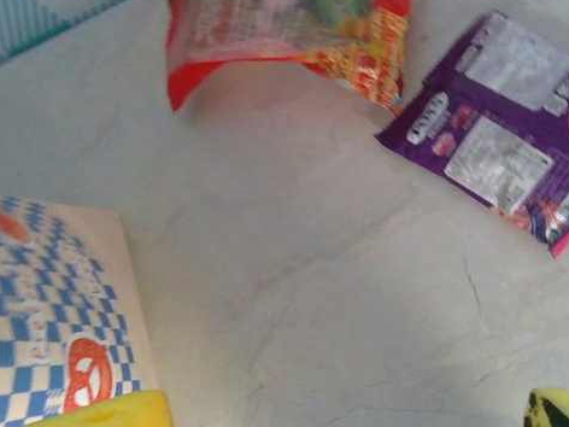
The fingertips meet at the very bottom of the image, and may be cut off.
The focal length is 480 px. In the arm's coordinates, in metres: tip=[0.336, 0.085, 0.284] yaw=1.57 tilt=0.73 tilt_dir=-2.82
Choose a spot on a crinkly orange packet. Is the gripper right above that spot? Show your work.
Crinkly orange packet: pixel (324, 7)
Where the gripper would land: (445, 363)
Error right in the image ≈ -0.070 m
Error up in the image ≈ 0.264 m
Image right, in the arm's axes = (cos(yaw), sin(yaw)) = (cos(1.57), sin(1.57)) = (0.001, 1.000)
Image up, in the arm's axes = (-sin(yaw), cos(yaw)) = (-1.000, 0.001)
Move = error right × image right + error up × image up = -0.070 × (0.001, 1.000) + 0.264 × (-1.000, 0.001) = (-0.264, -0.070) m
Goal = tip + move = (0.336, 0.085) + (-0.264, -0.070) = (0.072, 0.015) m
Length of the move = √((-0.264)² + (-0.070)²) = 0.273 m
Lined up (within 0.02 m)? 0.273 ≥ 0.02, so no
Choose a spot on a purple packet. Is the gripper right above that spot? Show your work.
Purple packet: pixel (515, 120)
Where the gripper would land: (445, 363)
Error right in the image ≈ 0.060 m
Error up in the image ≈ 0.168 m
Image right, in the arm's axes = (cos(yaw), sin(yaw)) = (cos(1.57), sin(1.57)) = (0.001, 1.000)
Image up, in the arm's axes = (-sin(yaw), cos(yaw)) = (-1.000, 0.001)
Move = error right × image right + error up × image up = 0.060 × (0.001, 1.000) + 0.168 × (-1.000, 0.001) = (-0.168, 0.060) m
Goal = tip + move = (0.336, 0.085) + (-0.168, 0.060) = (0.168, 0.145) m
Length of the move = √((-0.168)² + 0.060²) = 0.178 m
Lined up (within 0.02 m)? 0.178 ≥ 0.02, so no
